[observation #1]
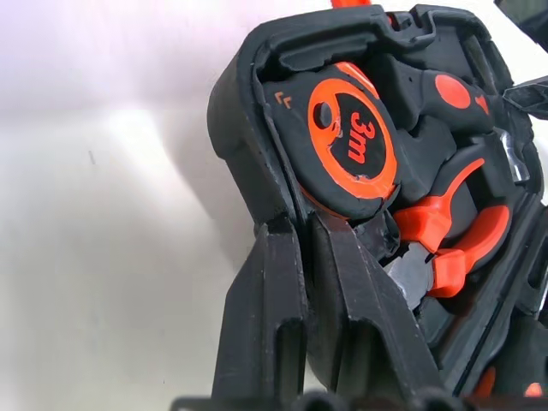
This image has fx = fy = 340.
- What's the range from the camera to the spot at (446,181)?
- 14.6 centimetres
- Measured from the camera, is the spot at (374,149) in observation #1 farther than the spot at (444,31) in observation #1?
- No
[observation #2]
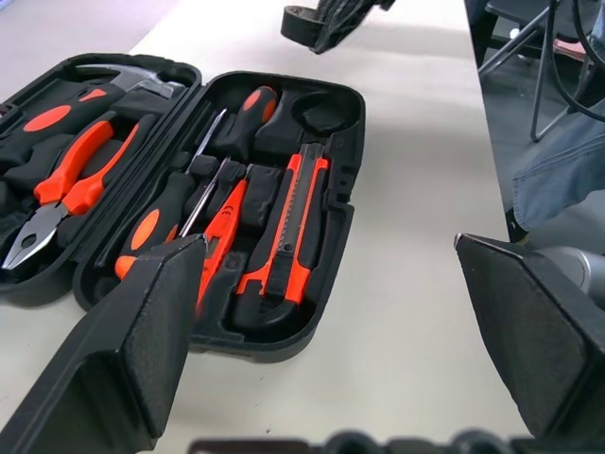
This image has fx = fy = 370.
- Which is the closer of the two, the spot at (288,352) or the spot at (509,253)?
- The spot at (509,253)
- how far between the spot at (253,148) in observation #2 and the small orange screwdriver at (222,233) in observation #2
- 8.6 centimetres
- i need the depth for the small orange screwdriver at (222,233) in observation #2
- 23.3 centimetres
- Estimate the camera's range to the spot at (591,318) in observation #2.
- 6.2 centimetres
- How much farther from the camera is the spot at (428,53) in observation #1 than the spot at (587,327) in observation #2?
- 11.2 centimetres
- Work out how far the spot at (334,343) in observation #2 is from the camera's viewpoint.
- 21.0 centimetres
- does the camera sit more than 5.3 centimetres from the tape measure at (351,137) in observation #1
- Yes
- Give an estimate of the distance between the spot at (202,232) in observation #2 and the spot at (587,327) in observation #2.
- 21.3 centimetres
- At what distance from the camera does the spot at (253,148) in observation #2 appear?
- 28.9 centimetres
